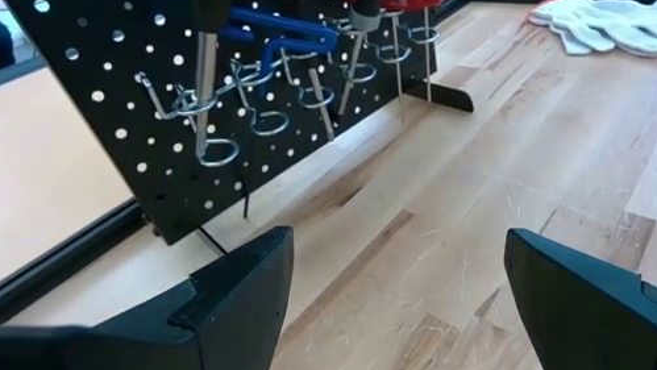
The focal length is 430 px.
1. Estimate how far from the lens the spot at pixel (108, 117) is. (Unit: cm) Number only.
25.8
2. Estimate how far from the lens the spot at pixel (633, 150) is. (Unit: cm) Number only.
30.7
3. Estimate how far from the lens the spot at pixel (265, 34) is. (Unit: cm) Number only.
29.0
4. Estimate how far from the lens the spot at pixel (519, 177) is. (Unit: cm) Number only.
31.4
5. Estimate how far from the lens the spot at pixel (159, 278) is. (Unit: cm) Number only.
32.4
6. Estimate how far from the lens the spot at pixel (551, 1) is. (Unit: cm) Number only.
52.6
